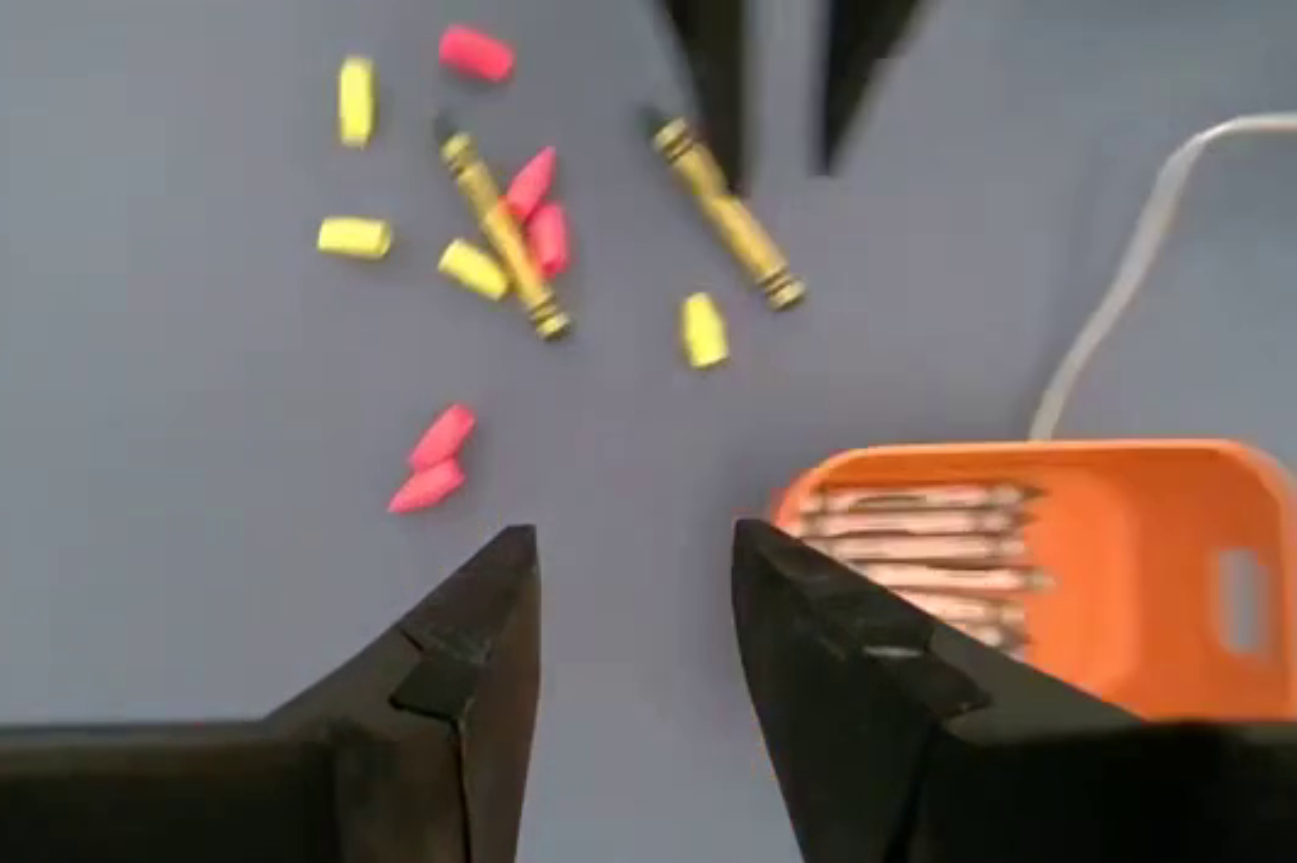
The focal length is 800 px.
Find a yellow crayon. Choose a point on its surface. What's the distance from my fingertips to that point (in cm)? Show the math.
Where the fingertips would meet: pixel (634, 575), depth ≈ 10.9 cm
Yellow crayon: pixel (678, 145), depth ≈ 28.8 cm
Forward = object depth − fingertip depth = 28.8 − 10.9 = 17.9 cm
Right of the fingertips ≈ 3.4 cm
Down from the fingertips ≈ -12.5 cm
Distance = √(forward² + right² + down²) = √(17.9² + 3.4² + (-12.5)²) = 22.1 cm
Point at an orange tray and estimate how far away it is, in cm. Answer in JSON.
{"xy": [1159, 503], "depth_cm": 27.0}
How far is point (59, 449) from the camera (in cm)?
27.6
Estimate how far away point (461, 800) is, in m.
0.06
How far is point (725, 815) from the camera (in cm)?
29.0
